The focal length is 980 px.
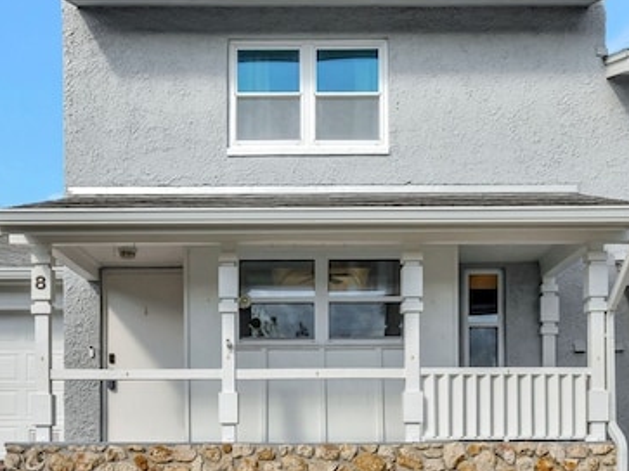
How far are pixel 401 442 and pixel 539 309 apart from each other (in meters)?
2.73

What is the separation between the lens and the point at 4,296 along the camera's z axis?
1290 cm

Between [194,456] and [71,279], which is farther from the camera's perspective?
[71,279]

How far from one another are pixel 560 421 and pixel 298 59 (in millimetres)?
5072

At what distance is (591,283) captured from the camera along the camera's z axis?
32.8 feet

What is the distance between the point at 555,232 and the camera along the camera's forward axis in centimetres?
984

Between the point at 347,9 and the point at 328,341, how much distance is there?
3939 mm

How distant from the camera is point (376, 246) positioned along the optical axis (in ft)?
34.8

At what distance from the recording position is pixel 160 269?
11617 mm

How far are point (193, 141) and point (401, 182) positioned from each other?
251cm

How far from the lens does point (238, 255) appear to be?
10.4 m

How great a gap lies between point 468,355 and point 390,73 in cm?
345

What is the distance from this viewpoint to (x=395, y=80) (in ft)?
38.5

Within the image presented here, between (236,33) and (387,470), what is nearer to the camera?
(387,470)

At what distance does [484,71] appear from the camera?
1184 cm

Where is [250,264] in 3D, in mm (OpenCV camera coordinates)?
(-714, 317, 10836)

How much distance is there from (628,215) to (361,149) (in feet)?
10.8

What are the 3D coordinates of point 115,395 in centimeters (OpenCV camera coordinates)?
(-235, 189, 1141)

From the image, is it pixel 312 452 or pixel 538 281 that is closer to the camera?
pixel 312 452

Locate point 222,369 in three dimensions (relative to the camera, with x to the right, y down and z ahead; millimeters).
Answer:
(-920, 1344, 9750)

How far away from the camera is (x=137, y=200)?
10604 mm
